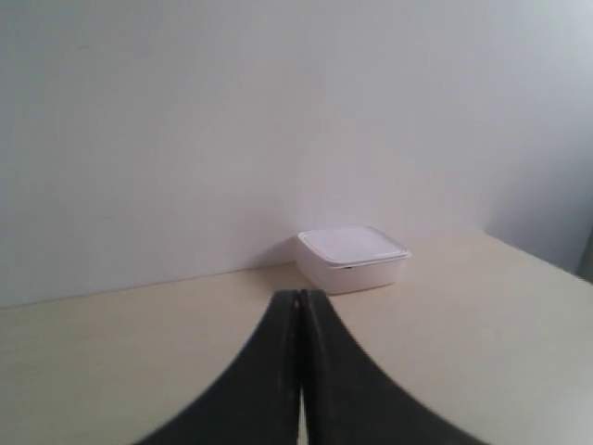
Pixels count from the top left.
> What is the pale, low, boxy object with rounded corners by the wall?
A container with a lid.
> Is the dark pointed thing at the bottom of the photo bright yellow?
No, it's black.
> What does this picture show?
A white box-like container sits on a plain light-coloured surface against a pale wall, with dark gripper fingers at the bottom of the view.
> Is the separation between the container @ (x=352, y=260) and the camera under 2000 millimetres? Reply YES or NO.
YES
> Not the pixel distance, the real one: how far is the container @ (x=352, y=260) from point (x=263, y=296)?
approx. 157 millimetres
